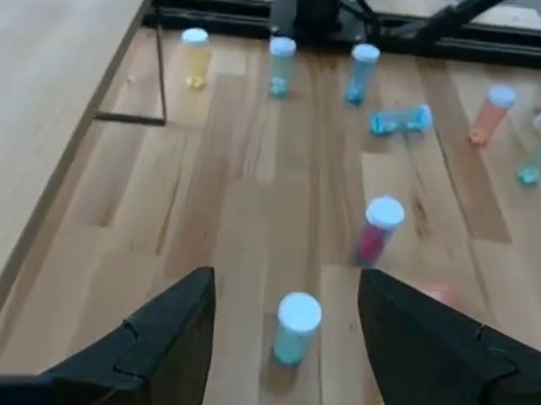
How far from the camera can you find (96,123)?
0.46 m

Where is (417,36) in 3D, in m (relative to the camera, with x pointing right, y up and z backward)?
(0.190, 0.216, -0.586)

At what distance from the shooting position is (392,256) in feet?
1.25

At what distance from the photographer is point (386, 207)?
33.4cm

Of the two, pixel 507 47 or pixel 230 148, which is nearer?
pixel 230 148

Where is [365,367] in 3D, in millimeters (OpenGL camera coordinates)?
(67, -118, -316)

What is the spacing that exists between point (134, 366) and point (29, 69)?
26.6 cm

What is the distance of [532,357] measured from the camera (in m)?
0.07

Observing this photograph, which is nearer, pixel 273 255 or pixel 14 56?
pixel 14 56

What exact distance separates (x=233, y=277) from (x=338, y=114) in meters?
0.24

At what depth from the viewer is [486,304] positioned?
14.19 inches

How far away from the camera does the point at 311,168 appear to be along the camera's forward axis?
0.44m

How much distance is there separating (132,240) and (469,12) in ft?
1.60

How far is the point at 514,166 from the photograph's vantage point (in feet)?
1.55

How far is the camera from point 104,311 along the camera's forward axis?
32.3 cm

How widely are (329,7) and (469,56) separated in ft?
0.66

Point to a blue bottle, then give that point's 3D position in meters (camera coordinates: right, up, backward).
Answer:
(295,327), at (0.015, -0.075, -0.265)
